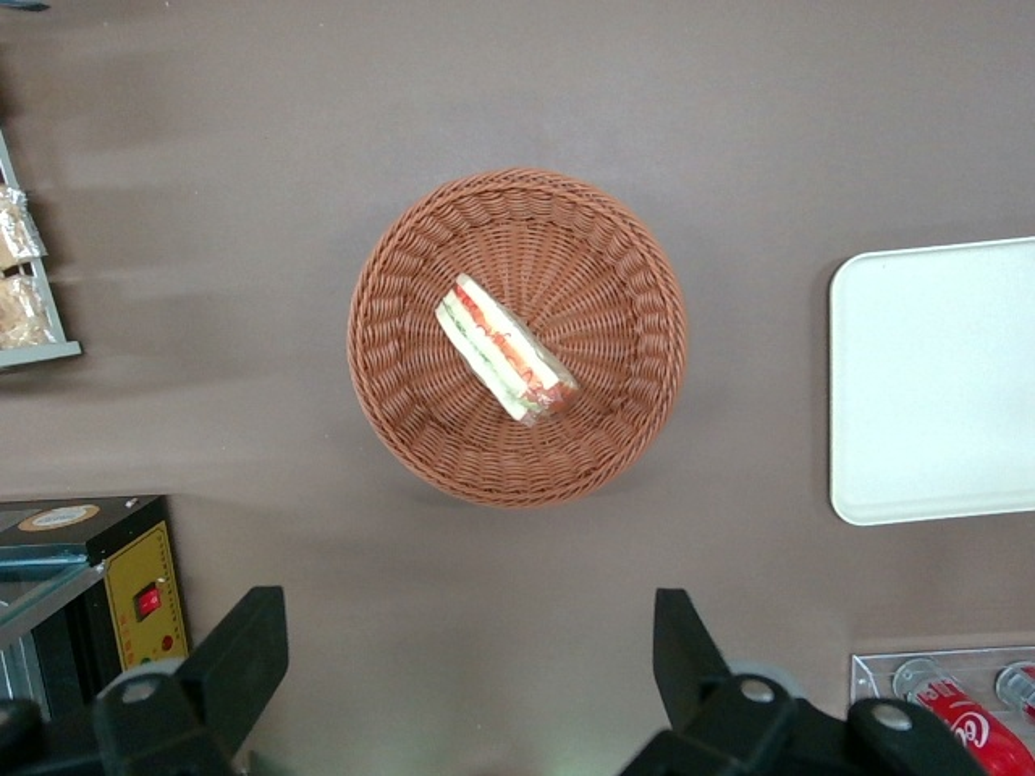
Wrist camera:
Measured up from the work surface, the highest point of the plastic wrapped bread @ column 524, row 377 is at 13 cm.
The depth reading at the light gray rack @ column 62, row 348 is 58 cm.
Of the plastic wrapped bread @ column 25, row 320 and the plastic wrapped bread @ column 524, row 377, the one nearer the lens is the plastic wrapped bread @ column 524, row 377.
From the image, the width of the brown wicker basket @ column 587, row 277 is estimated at 29 cm.
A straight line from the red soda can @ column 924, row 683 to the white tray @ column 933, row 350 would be 35 cm long.
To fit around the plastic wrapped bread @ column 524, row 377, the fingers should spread 5 cm.
